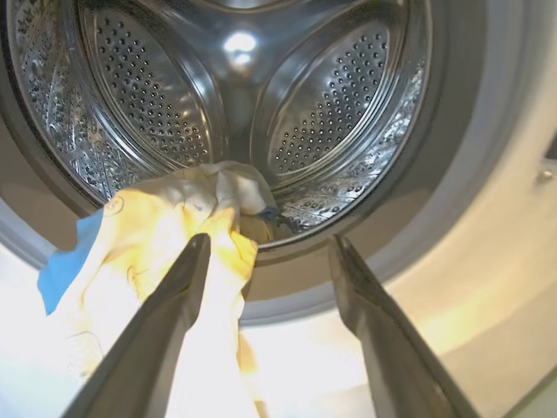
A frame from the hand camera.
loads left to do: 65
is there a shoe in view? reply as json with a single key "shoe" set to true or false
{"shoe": false}
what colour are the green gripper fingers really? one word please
black
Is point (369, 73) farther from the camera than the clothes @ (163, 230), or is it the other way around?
Point (369, 73) is deeper.
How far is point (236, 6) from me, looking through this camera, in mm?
The camera is 441 millimetres from point (236, 6).
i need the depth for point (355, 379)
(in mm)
Maybe 271 millimetres.
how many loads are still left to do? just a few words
65 loads
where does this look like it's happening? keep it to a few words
at a front-loading washer or dryer
